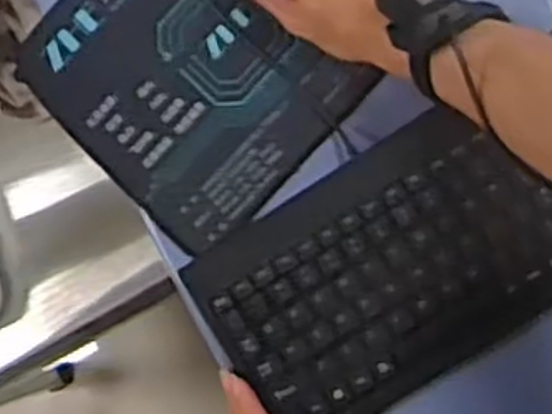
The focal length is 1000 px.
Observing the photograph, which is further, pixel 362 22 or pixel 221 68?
pixel 221 68

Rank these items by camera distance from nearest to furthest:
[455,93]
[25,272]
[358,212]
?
[455,93], [358,212], [25,272]

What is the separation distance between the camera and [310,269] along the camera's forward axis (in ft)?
2.14

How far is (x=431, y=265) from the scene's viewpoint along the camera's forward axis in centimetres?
63.8

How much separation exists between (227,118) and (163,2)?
94 mm

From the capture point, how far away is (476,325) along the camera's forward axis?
24.86 inches

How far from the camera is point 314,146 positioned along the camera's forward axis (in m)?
0.68

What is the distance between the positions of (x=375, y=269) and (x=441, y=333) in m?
0.06

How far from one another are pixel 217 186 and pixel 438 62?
0.608ft

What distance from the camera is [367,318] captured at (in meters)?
0.65

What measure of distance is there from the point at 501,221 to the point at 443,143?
0.203 ft

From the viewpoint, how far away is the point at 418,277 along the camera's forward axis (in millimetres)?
640

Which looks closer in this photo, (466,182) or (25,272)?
(466,182)

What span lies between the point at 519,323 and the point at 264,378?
0.17m

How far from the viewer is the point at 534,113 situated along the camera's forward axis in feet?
1.56

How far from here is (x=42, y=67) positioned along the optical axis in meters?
0.71

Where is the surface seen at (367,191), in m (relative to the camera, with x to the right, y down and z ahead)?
(0.059, -0.010, 0.645)

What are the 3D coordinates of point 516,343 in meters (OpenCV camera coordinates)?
(0.151, 0.086, 0.623)

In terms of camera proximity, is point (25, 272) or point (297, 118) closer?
point (297, 118)

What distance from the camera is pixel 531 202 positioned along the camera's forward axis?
0.62 meters

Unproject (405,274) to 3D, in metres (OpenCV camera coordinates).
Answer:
(0.083, 0.043, 0.642)

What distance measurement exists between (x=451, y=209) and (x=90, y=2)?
294 millimetres

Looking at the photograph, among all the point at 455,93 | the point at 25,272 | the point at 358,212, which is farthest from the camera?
the point at 25,272
